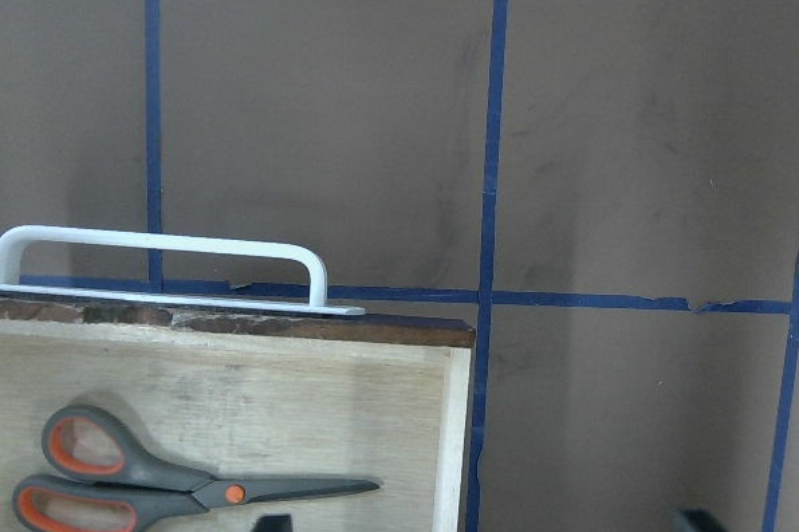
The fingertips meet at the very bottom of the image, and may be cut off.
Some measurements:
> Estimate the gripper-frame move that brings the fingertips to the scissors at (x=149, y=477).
170 millimetres left, 59 millimetres down, 181 millimetres forward
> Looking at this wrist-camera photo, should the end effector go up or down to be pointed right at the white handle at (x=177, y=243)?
up
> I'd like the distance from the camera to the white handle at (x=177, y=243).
~311 millimetres
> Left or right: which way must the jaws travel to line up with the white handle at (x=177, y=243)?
left
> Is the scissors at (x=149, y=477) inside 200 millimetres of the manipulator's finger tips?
no
